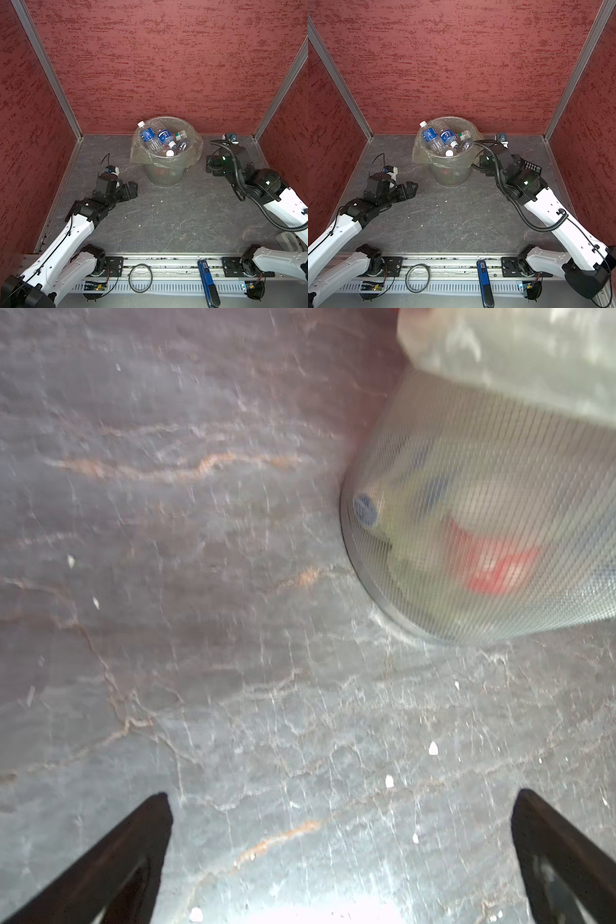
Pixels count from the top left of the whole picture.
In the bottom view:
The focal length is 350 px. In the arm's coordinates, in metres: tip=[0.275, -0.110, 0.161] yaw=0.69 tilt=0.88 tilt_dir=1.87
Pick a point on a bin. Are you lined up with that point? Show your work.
Bin: pixel (600, 520)
Going straight down, the gripper lands at: (246, 768)
Offset right in the picture ≈ 0.119 m
Offset up in the picture ≈ 0.103 m
Picture right, in the arm's axes = (cos(yaw), sin(yaw)) = (cos(0.69), sin(0.69)) = (0.771, 0.637)
Picture up, in the arm's axes = (-sin(yaw), cos(yaw)) = (-0.637, 0.771)
Move = offset right × picture right + offset up × picture up = 0.119 × (0.771, 0.637) + 0.103 × (-0.637, 0.771) = (0.026, 0.155) m
Target = tip + move = (0.275, -0.110) + (0.026, 0.155) = (0.301, 0.045) m
Distance to move = √(0.026² + 0.155²) = 0.157 m
Lined up (within 0.02 m)? 0.157 ≥ 0.02, so no
